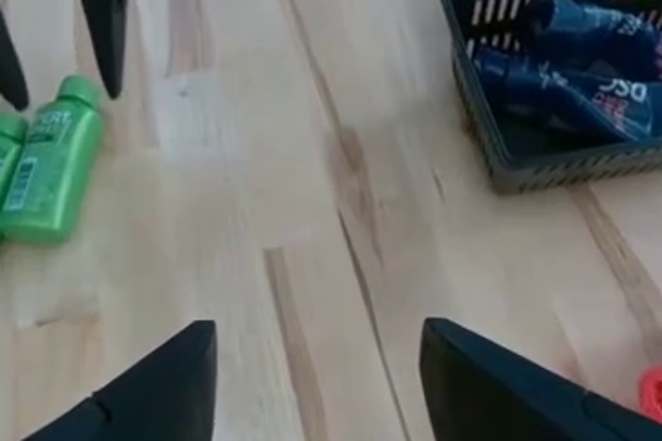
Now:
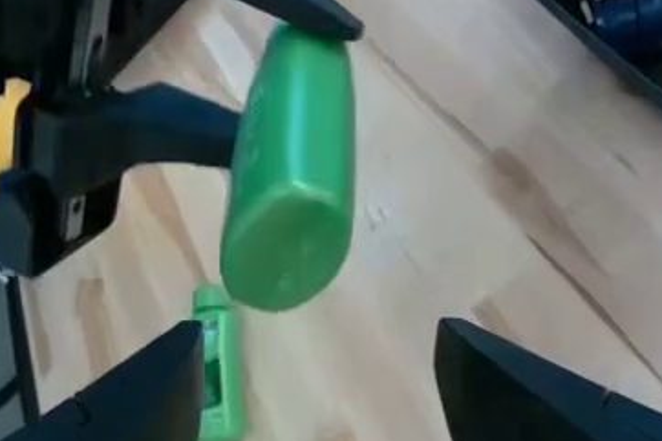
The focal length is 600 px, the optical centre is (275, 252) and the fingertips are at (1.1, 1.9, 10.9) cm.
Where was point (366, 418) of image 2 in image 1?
[119, 309]
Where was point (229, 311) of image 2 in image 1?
[24, 148]
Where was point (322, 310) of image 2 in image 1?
[121, 193]
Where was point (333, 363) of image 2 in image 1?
[110, 246]
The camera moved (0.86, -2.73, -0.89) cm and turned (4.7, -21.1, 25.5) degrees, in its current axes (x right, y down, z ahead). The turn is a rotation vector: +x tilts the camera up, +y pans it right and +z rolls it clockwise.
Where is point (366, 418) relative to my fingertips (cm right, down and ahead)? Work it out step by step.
In image 1: (119, 309)
Lens distortion: small
Corrected for the turn = (119, 309) rotated by (-4.7, 21.1, -25.5) degrees = (387, 370)
Shift in y = 370 - 418 = -48 px
Pixels from centre = 370 - 252 = 118 px
Depth = (focal length * move down - pixels from centre * move ahead) / shift = (600 * (-2.73) - 118 * (-0.89)) / (-48) = (-1638 - (-105.02)) / (-48) = -1532.98 / (-48) = 31.9 cm
Right of the camera = (x - centre x) * depth / focal length = (366 - 275) * 31.9 / 600 = 4.8 cm
Down from the camera = (y - centre y) * depth / focal length = (418 - 252) * 31.9 / 600 = 8.8 cm
From the fingertips = (right, down, depth) - fingertips = (4.8, 8.8, 31.9) - (1.1, 1.9, 10.9) = (3.7, 6.9, 21.0) cm
Is that point where the fingertips would close? no
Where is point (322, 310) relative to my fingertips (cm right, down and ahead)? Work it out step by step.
In image 1: (121, 193)
Lens distortion: small
Corrected for the turn = (121, 193) rotated by (-4.7, 21.1, -25.5) degrees = (339, 264)
Shift in y = 264 - 310 = -46 px
Pixels from centre = 264 - 252 = 12 px
Depth = (focal length * move down - pixels from centre * move ahead) / shift = (600 * (-2.73) - 12 * (-0.89)) / (-46) = (-1638 - (-10.68)) / (-46) = -1627.32 / (-46) = 35.4 cm
Right of the camera = (x - centre x) * depth / focal length = (322 - 275) * 35.4 / 600 = 2.8 cm
Down from the camera = (y - centre y) * depth / focal length = (310 - 252) * 35.4 / 600 = 3.4 cm
From the fingertips = (right, down, depth) - fingertips = (2.8, 3.4, 35.4) - (1.1, 1.9, 10.9) = (1.7, 1.5, 24.5) cm
Is that point where the fingertips would close? no
